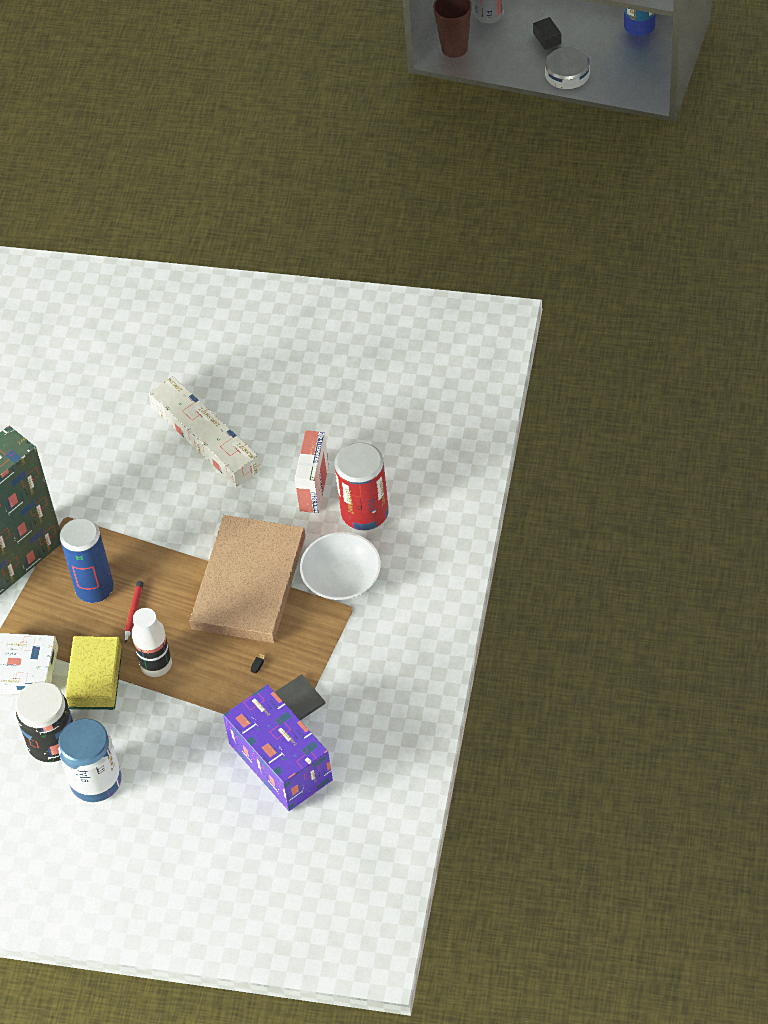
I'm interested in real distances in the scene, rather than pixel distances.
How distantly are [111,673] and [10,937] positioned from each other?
378 mm

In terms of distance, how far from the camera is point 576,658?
4.21 metres

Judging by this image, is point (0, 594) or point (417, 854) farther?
point (0, 594)

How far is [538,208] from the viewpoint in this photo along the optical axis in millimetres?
4768

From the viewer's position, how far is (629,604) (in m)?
4.26

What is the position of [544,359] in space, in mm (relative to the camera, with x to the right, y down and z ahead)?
(282, -268, 4566)

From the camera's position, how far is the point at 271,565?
3511mm

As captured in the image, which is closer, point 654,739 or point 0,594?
point 0,594

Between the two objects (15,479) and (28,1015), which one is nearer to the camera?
(15,479)

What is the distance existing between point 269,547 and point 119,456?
285mm

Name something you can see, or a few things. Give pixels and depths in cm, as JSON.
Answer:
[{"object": "can", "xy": [87, 560], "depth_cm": 343.3}]

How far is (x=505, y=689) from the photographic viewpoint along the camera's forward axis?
4186 millimetres

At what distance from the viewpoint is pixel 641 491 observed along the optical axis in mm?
4392

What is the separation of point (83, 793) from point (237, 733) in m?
0.21

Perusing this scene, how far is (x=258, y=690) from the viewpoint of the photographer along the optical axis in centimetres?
333.7

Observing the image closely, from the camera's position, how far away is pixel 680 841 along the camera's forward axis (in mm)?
4010

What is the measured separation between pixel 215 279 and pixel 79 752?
87.5cm

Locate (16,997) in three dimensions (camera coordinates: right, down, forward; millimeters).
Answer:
(-556, 734, 3929)
